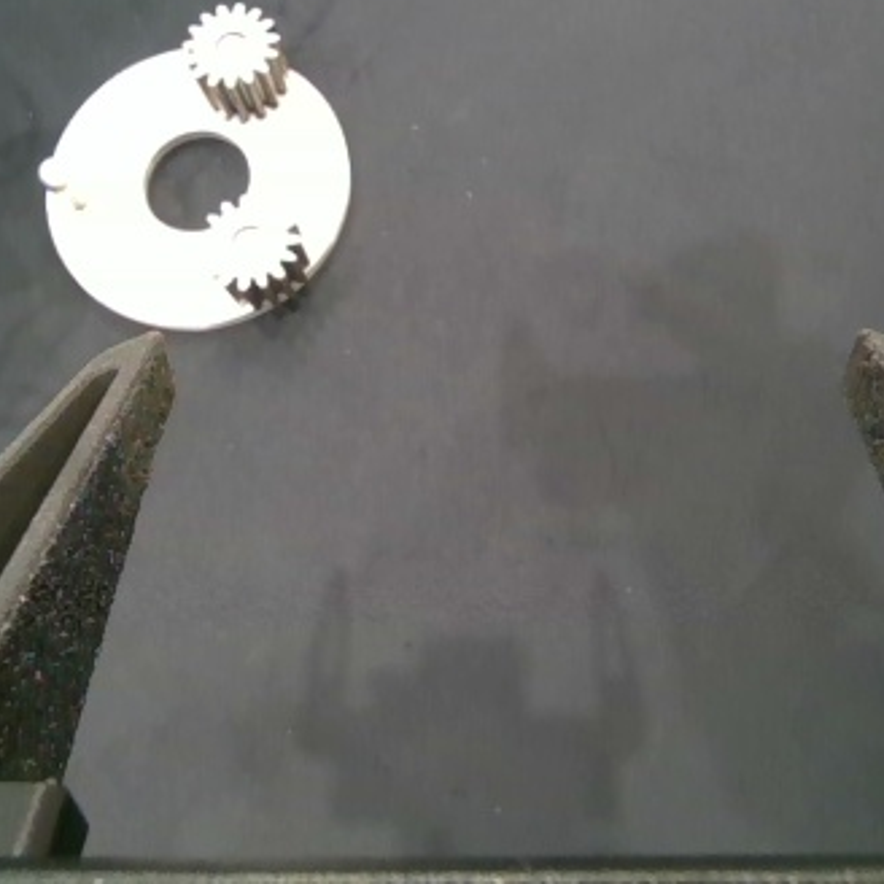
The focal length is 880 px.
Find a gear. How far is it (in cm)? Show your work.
Location: (233, 47)
Edge pixels: (198, 82), (277, 42)
Size in pixels = sqrt((277 - 198)**2 + (82 - 42)**2) = 89 px
Physical size ~ 3.8 cm
Depth = focal length * physical size / size in pixels = 880 * 3.8 / 89 = 37.6 cm
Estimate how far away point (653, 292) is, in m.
0.377
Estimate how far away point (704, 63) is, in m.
0.402
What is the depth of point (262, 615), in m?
0.355
